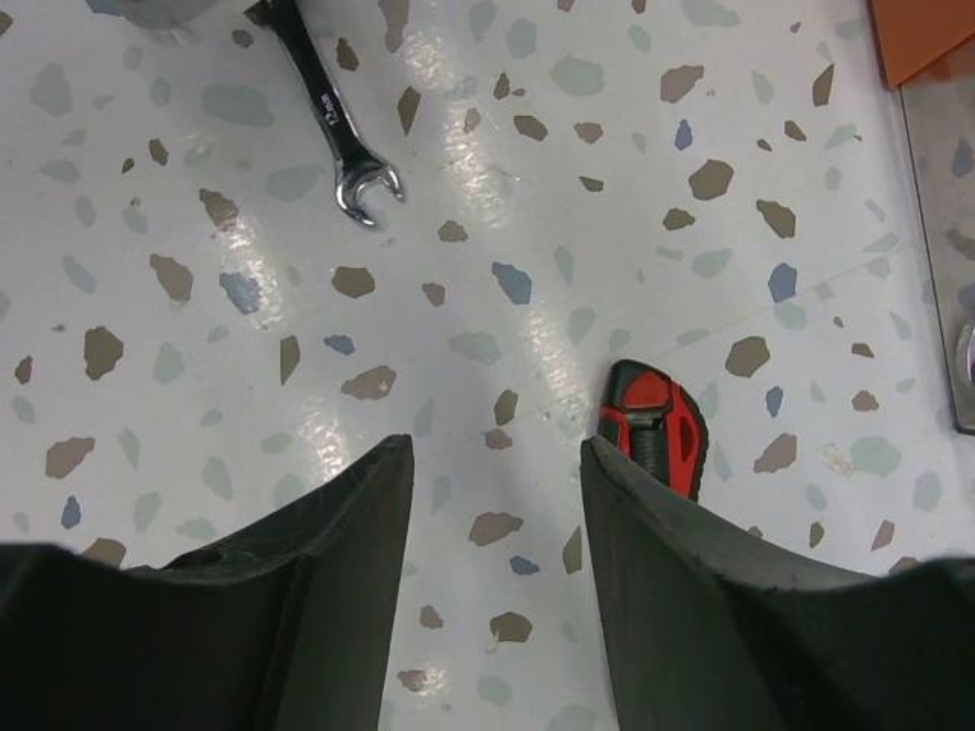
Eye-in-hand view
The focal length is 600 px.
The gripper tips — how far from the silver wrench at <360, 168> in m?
0.135

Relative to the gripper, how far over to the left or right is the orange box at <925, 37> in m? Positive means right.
0.154

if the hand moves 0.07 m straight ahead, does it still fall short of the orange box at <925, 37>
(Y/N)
Y

